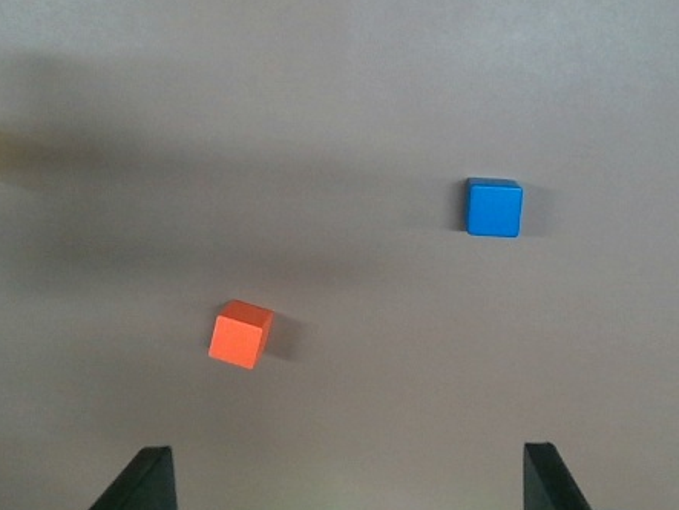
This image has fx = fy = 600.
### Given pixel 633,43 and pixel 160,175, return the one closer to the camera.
Pixel 633,43

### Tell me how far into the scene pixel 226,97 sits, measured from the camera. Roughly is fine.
About 613 millimeters

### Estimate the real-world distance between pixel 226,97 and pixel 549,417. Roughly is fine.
About 497 millimeters

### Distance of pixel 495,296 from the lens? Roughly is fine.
About 630 millimeters

